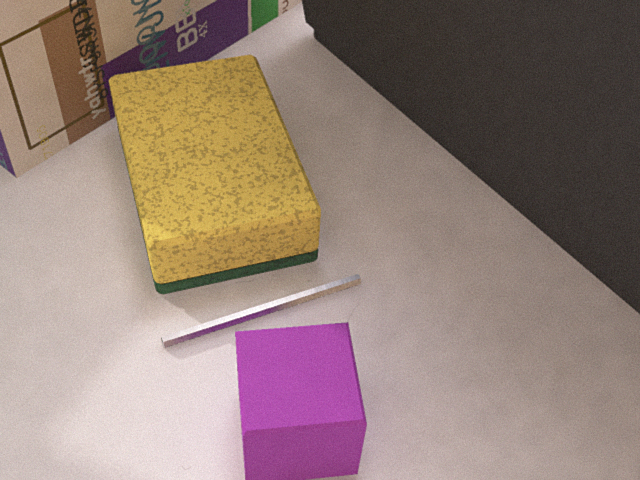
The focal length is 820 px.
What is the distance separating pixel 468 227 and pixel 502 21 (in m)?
0.10

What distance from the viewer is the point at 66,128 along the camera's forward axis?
362 mm

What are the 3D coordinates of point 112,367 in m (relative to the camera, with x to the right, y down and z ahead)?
(-0.075, 0.046, 0.297)

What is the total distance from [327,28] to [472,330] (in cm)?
17.7

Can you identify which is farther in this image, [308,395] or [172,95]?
[172,95]

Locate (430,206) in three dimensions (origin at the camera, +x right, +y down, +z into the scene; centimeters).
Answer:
(4.8, -1.5, 35.6)

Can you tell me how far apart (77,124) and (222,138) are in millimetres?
77

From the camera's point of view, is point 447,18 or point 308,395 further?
point 447,18

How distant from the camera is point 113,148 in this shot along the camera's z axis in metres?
0.37

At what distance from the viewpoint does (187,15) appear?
384 mm

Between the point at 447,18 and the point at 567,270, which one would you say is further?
the point at 567,270

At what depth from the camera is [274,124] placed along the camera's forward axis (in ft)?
1.12

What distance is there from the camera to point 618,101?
0.26 meters

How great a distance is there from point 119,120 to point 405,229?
0.13 metres

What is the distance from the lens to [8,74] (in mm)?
322

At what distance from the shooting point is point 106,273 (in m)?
0.32

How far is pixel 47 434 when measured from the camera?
0.914 feet

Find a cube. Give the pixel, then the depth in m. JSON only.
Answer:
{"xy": [299, 402], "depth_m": 0.249}
